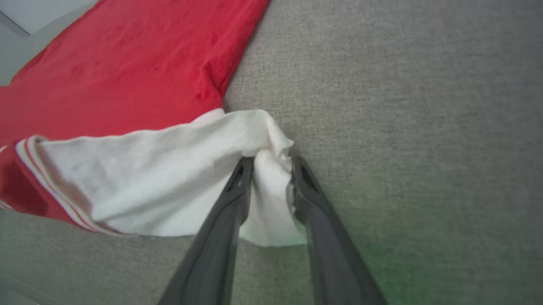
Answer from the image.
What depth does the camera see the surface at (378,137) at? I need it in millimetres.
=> 106 mm
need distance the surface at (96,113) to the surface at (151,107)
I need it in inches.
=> 2.3 in
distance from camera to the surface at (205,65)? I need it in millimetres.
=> 140 mm
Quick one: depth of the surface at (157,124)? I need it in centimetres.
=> 13.9 cm
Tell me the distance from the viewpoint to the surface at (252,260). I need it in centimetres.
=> 9.9 cm
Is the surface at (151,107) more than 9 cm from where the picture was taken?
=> yep
